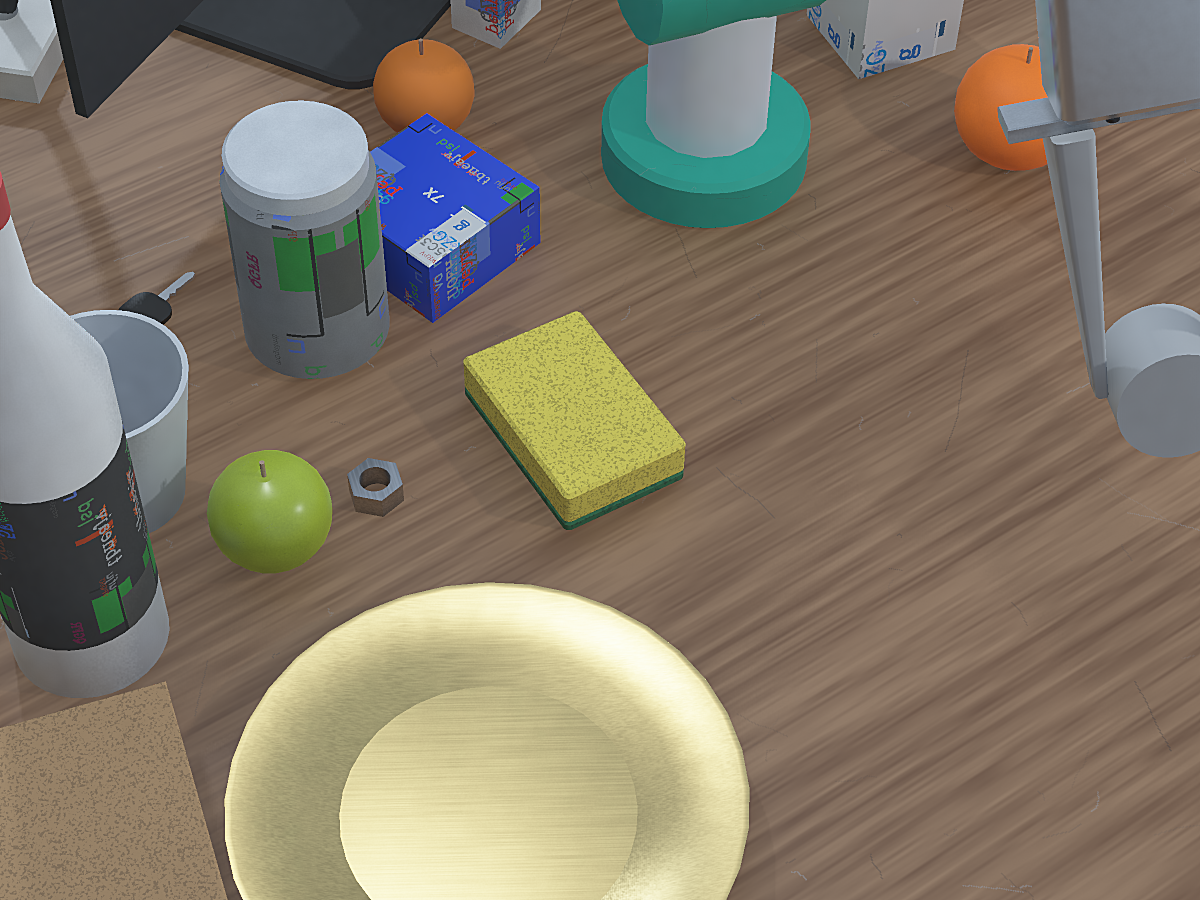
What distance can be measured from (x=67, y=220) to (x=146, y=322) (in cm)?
20.3

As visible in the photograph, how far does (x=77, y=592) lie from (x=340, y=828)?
0.527ft

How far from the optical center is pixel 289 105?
44.39 inches

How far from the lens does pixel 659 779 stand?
102.3 cm

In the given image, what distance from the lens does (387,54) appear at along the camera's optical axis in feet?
4.246

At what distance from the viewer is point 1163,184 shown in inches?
51.07

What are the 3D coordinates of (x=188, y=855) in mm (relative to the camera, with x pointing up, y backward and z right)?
(-170, -923, -172)

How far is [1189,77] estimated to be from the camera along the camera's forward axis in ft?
2.463

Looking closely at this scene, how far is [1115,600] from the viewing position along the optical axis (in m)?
1.102

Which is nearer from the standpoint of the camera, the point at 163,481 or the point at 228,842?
the point at 228,842

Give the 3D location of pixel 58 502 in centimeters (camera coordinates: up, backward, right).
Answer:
(-2.3, -94.7, -23.3)

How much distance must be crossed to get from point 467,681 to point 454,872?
0.103 m

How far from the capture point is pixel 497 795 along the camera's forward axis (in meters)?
1.021

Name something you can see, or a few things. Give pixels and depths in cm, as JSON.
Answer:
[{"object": "box", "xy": [449, 216], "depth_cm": 120.8}, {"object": "nut", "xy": [375, 476], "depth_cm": 114.0}]

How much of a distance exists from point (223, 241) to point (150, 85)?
14.6 cm

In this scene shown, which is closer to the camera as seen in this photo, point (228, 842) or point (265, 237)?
point (228, 842)

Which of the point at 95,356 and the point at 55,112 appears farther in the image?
the point at 55,112

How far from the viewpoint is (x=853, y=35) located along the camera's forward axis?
4.397 feet
